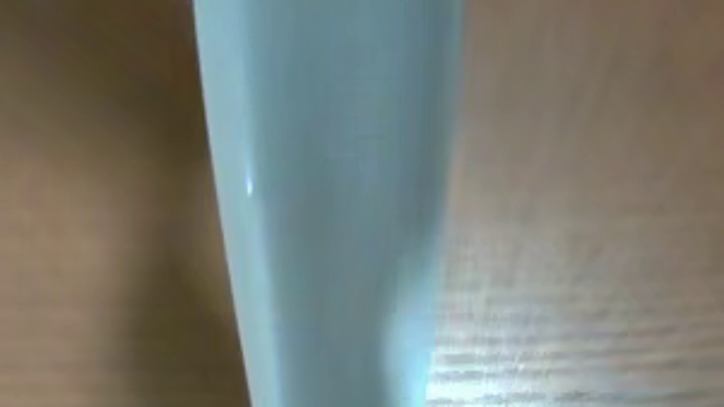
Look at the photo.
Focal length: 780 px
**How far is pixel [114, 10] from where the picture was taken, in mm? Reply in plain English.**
Along the camera's viewing axis, pixel [114, 10] is 120 mm out.

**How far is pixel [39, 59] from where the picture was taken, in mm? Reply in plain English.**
Along the camera's viewing axis, pixel [39, 59] is 120 mm out.

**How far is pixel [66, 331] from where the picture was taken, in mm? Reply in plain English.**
Along the camera's viewing axis, pixel [66, 331] is 133 mm out.

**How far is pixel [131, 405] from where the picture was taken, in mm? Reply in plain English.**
Along the camera's viewing axis, pixel [131, 405] is 139 mm out.

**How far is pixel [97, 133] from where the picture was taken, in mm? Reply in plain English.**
Along the camera's viewing axis, pixel [97, 133] is 125 mm out.

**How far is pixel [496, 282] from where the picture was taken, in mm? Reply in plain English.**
Along the camera's viewing axis, pixel [496, 282] is 143 mm out.

